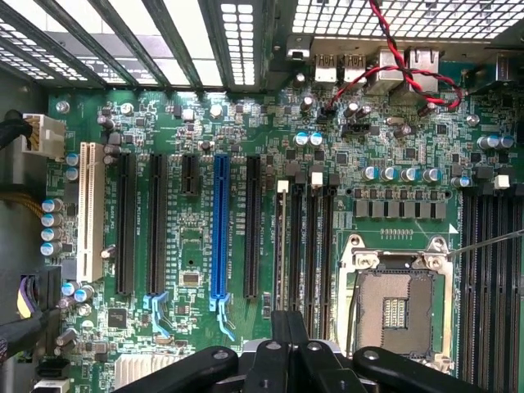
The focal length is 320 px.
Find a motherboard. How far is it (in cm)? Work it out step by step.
Position in the image: (217, 210)
Endpoints: (47, 239), (498, 235)
Apparent size = sqrt((498 - 47)**2 + (239 - 235)**2) = 451 px
True size ~ 29.2 cm
Distance = focal length * true size / apparent size = 320 * 29.2 / 451 = 20.7 cm
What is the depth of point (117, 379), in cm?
20.3
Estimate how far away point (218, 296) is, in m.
0.201
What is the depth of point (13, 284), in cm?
19.1
